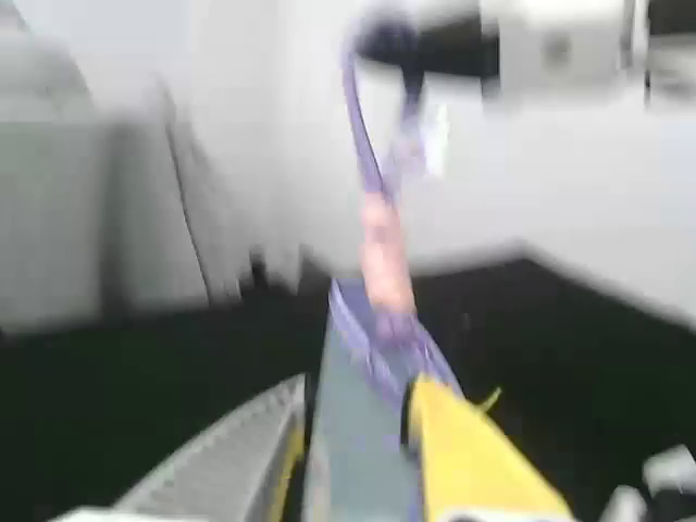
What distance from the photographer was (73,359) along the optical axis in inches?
20.63

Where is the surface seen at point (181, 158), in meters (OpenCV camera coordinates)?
(-0.236, -0.149, 0.751)

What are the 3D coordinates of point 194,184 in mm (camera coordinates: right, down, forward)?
(-223, -113, 774)

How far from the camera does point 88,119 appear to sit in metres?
0.665

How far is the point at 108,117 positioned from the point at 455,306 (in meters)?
0.544

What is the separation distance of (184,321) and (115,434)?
0.174 m

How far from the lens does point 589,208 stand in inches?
33.21

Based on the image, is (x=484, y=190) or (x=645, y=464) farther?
(x=484, y=190)

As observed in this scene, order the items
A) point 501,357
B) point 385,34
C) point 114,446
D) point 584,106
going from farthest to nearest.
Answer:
point 584,106, point 501,357, point 114,446, point 385,34

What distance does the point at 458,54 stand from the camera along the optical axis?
232mm

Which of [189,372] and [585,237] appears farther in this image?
[585,237]

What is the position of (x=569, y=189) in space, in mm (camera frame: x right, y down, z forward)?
(410, -117, 874)

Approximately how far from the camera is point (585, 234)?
856 millimetres

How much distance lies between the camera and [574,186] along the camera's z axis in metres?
0.864

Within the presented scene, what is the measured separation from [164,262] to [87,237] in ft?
0.422

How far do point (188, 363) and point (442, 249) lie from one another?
2.613 ft

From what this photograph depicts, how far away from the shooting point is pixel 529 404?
1.706 feet

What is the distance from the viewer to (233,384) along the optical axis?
50.4cm

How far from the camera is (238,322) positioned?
598mm

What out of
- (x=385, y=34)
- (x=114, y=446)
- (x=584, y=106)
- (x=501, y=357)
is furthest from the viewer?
(x=584, y=106)

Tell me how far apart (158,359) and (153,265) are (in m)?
0.302

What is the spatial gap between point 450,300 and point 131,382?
0.432 metres

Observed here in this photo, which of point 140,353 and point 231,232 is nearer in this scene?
point 140,353
